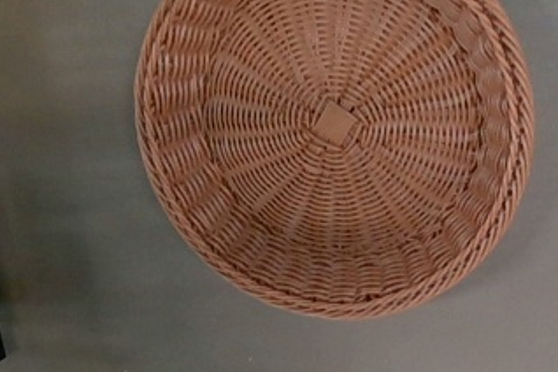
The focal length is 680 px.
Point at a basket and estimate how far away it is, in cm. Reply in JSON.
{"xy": [336, 92], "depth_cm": 51.4}
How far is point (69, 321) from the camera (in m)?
0.67
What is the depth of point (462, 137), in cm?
51.3
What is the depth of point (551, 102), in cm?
50.5
